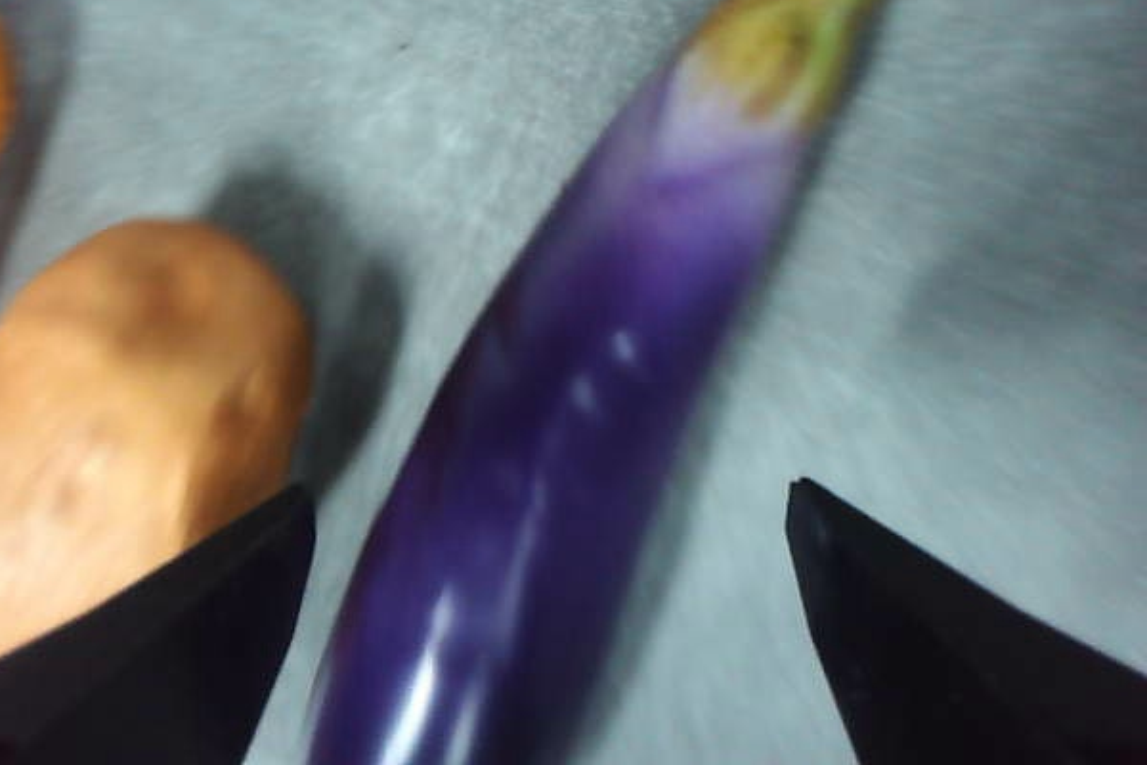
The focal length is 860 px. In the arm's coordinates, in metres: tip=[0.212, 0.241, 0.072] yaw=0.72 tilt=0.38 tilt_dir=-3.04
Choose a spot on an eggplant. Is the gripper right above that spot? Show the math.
Eggplant: at (564, 402)
Spot straight below the gripper: (564, 501)
Offset right in the picture ≈ -0.001 m
Offset up in the picture ≈ 0.014 m
Picture right, in the arm's axes = (cos(yaw), sin(yaw)) = (cos(0.72), sin(0.72)) = (0.752, 0.659)
Picture up, in the arm's axes = (-sin(yaw), cos(yaw)) = (-0.659, 0.752)
Move = offset right · picture right + offset up · picture up = -0.001 · (0.752, 0.659) + 0.014 · (-0.659, 0.752) = (-0.010, 0.010) m
New position = tip + move = (0.212, 0.241) + (-0.010, 0.010) = (0.202, 0.251) m
Length of the move = √((-0.010)² + 0.010²) = 0.014 m
Lined up (within 0.02 m)? 0.014 < 0.02, so yes
